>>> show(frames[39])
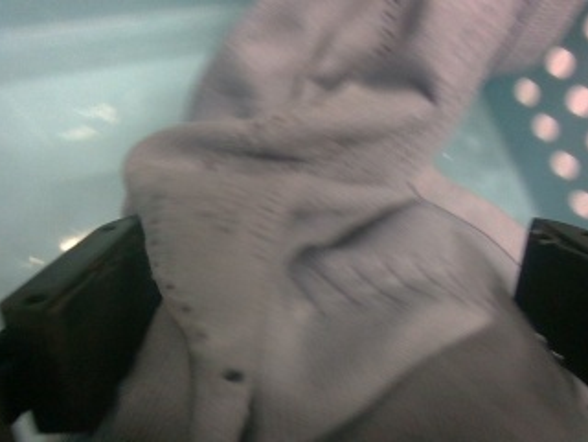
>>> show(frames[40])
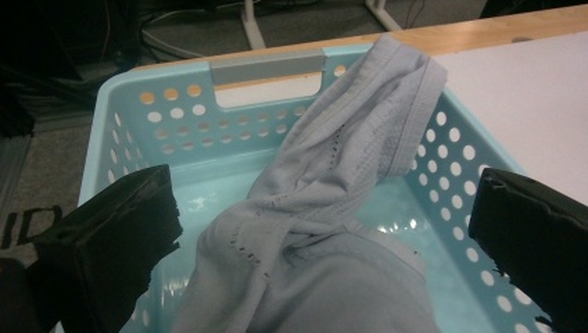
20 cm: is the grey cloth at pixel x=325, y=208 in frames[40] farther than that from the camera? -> No.
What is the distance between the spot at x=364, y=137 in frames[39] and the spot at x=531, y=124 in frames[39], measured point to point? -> Around 9 cm.
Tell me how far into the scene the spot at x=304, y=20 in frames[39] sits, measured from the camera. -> I'd estimate 10 cm.
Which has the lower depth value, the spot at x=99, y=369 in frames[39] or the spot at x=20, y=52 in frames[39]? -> Closer: the spot at x=99, y=369 in frames[39]
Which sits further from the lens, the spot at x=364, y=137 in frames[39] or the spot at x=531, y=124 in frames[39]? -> The farther one is the spot at x=531, y=124 in frames[39].
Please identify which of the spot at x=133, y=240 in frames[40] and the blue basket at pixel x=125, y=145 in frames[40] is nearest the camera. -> It looks like the spot at x=133, y=240 in frames[40] is nearer.
